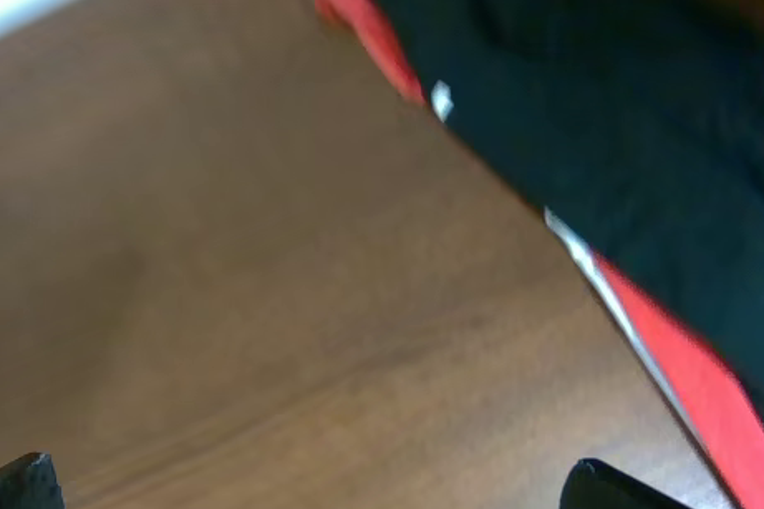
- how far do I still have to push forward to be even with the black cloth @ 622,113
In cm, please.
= 32.3
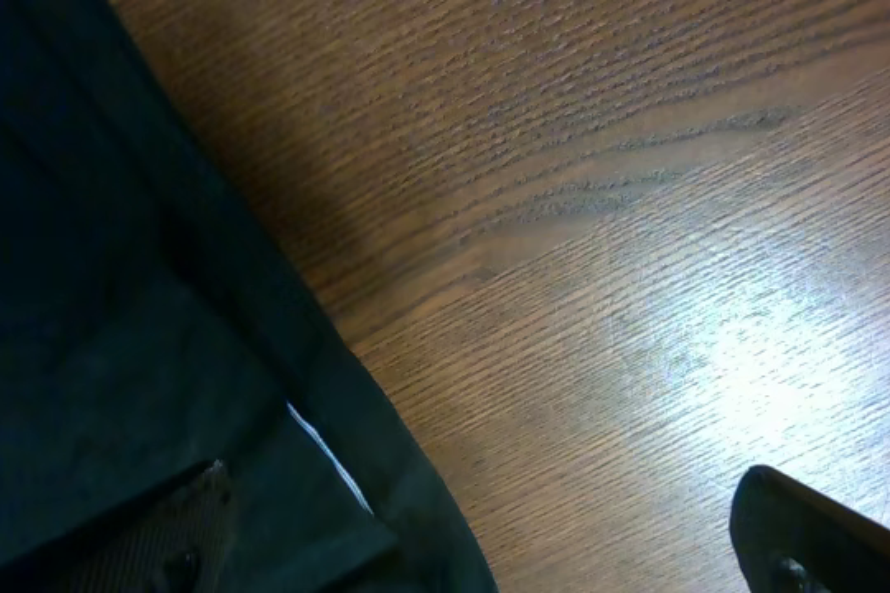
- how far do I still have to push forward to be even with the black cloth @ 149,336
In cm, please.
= 6.3
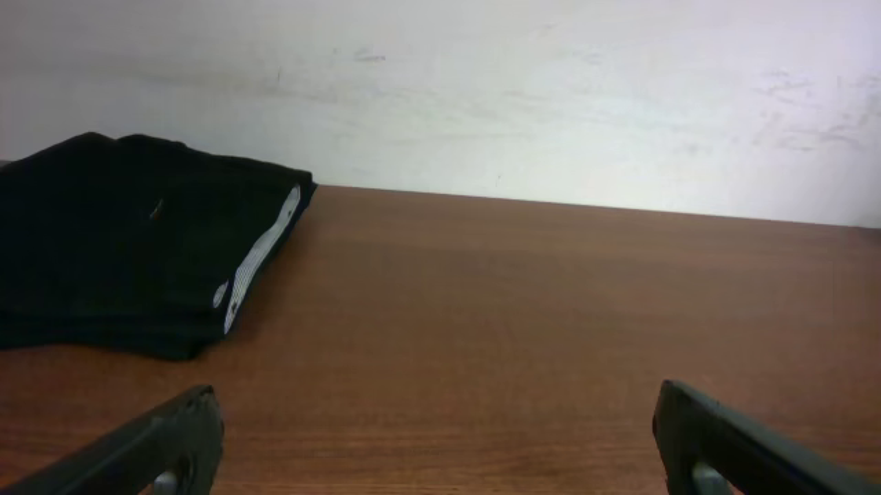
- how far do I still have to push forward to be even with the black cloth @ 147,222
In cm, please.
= 29.3
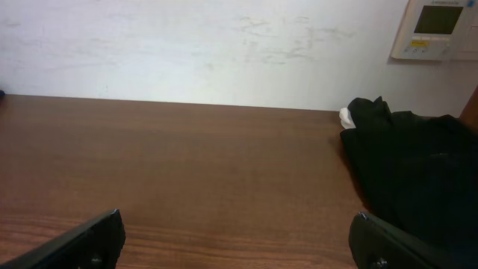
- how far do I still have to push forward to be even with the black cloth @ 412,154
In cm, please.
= 29.5
